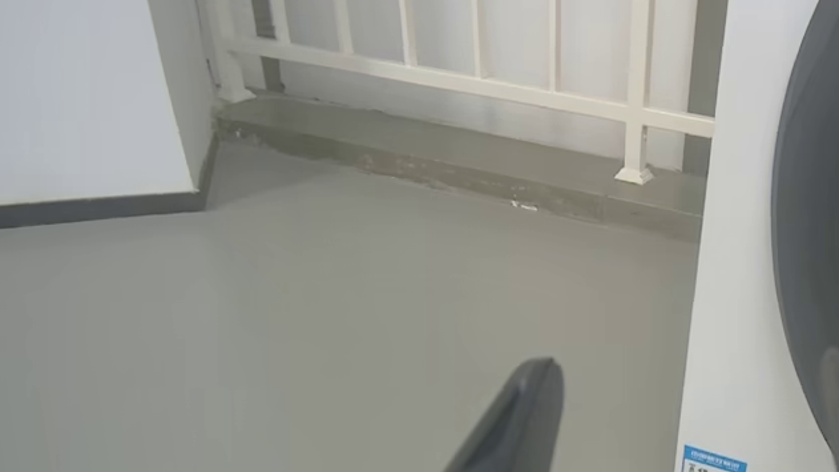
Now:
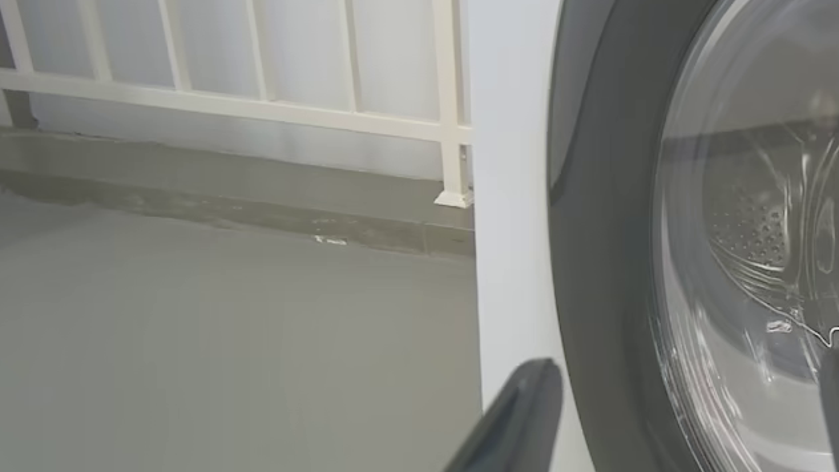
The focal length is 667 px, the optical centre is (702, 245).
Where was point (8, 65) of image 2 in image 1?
[270, 37]
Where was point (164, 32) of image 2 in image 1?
[399, 13]
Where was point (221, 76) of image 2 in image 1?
[443, 54]
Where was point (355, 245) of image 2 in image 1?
[544, 211]
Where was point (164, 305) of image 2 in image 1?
[390, 249]
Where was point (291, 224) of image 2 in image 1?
[491, 188]
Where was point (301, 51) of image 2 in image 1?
[512, 33]
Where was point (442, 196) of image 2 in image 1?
[622, 172]
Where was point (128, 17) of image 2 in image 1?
out of view
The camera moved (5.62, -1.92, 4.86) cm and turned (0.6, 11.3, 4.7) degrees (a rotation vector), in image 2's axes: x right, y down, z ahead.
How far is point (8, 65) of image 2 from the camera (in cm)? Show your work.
In image 1: (270, 37)
Lens distortion: too large to triangulate
Depth ≈ 130.2 cm
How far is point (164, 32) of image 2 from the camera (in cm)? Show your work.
In image 1: (399, 13)
Lens distortion: too large to triangulate
Depth ≈ 125.7 cm
